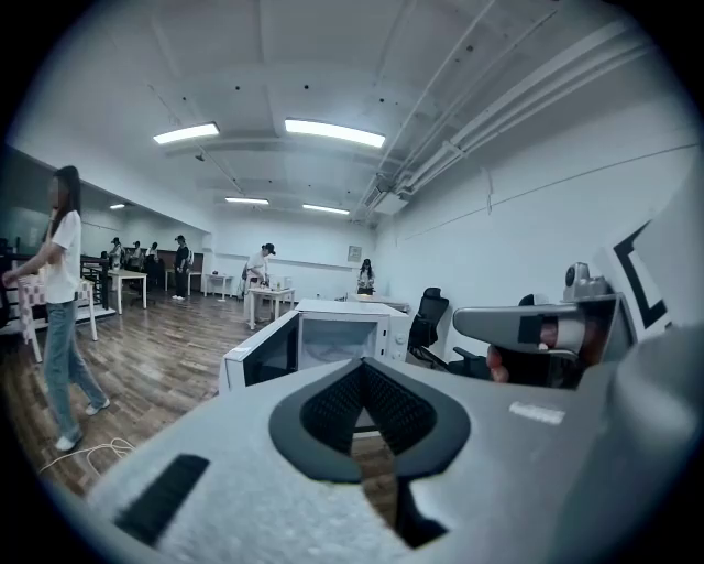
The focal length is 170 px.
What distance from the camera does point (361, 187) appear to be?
3824 mm

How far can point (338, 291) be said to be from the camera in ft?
18.09

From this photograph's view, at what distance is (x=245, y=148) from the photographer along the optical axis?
7.521 feet

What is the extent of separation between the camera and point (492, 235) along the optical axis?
1559mm

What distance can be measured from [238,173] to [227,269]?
3020 millimetres

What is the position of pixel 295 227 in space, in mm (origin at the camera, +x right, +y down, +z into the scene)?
(-1960, -1668, 5039)

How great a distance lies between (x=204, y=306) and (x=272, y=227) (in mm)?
3055

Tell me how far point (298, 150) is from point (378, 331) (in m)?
3.42

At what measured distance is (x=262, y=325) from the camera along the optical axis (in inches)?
117.18

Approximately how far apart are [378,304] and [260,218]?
17.891ft

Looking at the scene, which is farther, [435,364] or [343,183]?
[343,183]

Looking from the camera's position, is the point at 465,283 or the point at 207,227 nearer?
the point at 465,283

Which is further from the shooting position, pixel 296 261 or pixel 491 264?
pixel 296 261

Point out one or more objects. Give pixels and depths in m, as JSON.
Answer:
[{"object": "microwave", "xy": [342, 334], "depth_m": 0.774}]

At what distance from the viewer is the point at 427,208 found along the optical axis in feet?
9.36

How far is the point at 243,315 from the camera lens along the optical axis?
3.36 meters

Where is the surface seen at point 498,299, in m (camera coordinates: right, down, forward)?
(1.508, 0.210, 1.436)

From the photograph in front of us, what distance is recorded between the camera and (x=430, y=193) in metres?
2.77
